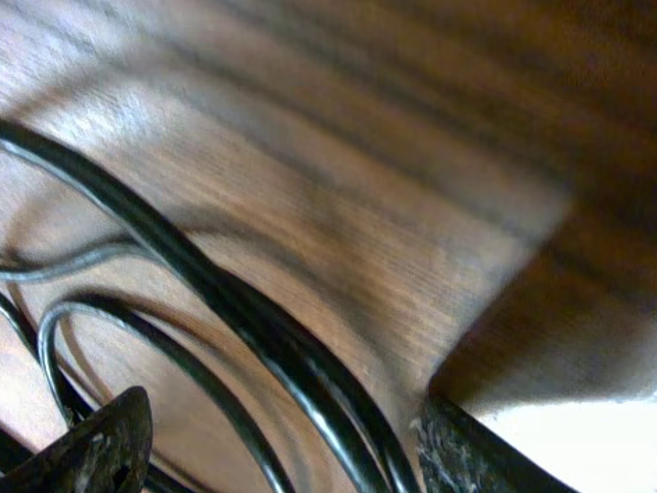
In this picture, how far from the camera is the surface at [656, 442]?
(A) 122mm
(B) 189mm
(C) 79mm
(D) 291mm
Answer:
C
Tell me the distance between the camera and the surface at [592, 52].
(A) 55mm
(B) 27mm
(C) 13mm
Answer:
A
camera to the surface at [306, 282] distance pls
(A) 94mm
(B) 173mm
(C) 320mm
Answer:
A
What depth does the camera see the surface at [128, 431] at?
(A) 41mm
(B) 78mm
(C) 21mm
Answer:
B
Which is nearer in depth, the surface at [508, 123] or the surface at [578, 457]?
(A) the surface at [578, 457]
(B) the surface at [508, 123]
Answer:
B
